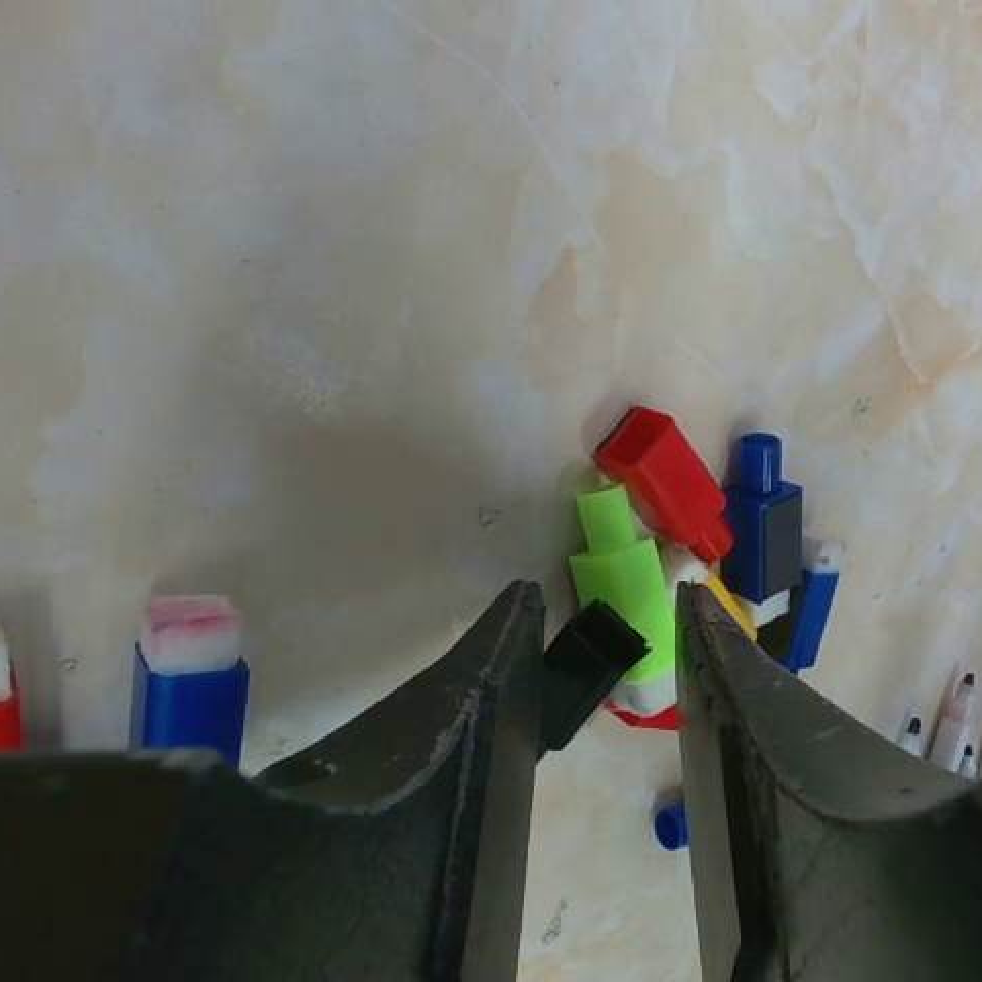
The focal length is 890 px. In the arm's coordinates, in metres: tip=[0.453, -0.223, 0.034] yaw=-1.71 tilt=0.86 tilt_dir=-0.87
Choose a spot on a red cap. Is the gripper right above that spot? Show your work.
Red cap: pixel (645, 455)
Where the gripper would land: (596, 600)
Offset right in the picture ≈ 0.012 m
Offset up in the picture ≈ 0.024 m
Picture right, in the arm's axes = (cos(yaw), sin(yaw)) = (cos(-1.71), sin(-1.71)) = (-0.139, -0.990)
Picture up, in the arm's axes = (-sin(yaw), cos(yaw)) = (0.990, -0.139)
Move = offset right × picture right + offset up × picture up = 0.012 × (-0.139, -0.990) + 0.024 × (0.990, -0.139) = (0.022, -0.015) m
Goal = tip + move = (0.453, -0.223) + (0.022, -0.015) = (0.475, -0.238) m
Distance to move = √(0.022² + (-0.015)²) = 0.027 m
Lined up (within 0.02 m)? 0.027 ≥ 0.02, so no
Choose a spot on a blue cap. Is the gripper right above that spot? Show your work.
Blue cap: pixel (757, 444)
Where the gripper would land: (596, 600)
Offset right in the picture ≈ 0.046 m
Offset up in the picture ≈ 0.021 m
Picture right, in the arm's axes = (cos(yaw), sin(yaw)) = (cos(-1.71), sin(-1.71)) = (-0.139, -0.990)
Picture up, in the arm's axes = (-sin(yaw), cos(yaw)) = (0.990, -0.139)
Move = offset right × picture right + offset up × picture up = 0.046 × (-0.139, -0.990) + 0.021 × (0.990, -0.139) = (0.014, -0.048) m
Goal = tip + move = (0.453, -0.223) + (0.014, -0.048) = (0.467, -0.271) m
Distance to move = √(0.014² + (-0.048)²) = 0.050 m
Lined up (within 0.02 m)? 0.050 ≥ 0.02, so no
